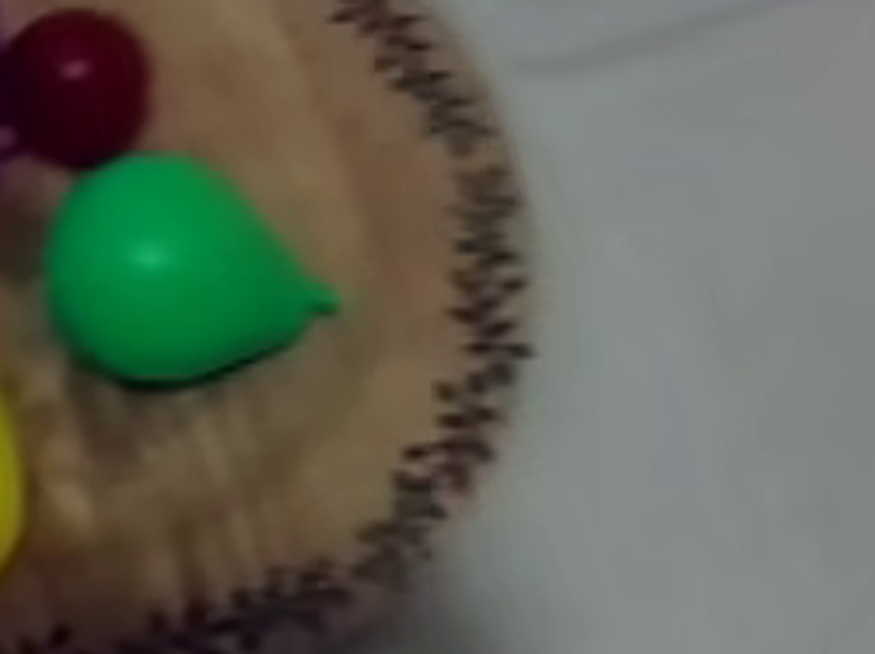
1. What depth would a depth sensor at the camera report for the green fruit at x=180, y=288?
Roughly 349 millimeters.
2. What's the z-distance of the wooden board at x=246, y=498 from the camera?
Roughly 388 millimeters.
3. Quick one: is the green fruit at x=180, y=288 under 100 millimeters wide?
Yep.
4. Based on this photo, what's the distance between the wooden board at x=246, y=498 and the small red fruit at x=75, y=57?
Roughly 139 millimeters.
